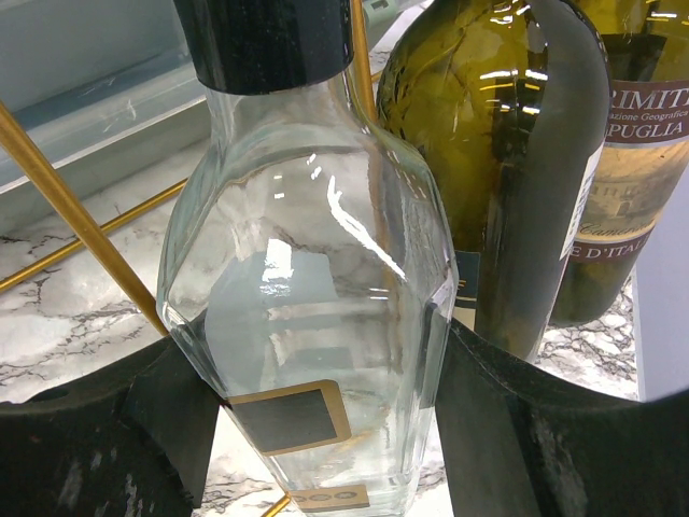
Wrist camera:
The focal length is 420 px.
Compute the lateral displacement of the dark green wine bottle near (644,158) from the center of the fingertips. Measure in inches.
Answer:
5.2in right.
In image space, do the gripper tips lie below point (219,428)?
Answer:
No.
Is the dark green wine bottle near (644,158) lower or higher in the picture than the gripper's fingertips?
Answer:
Higher.
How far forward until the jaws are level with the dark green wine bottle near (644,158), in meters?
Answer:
About 0.065m.
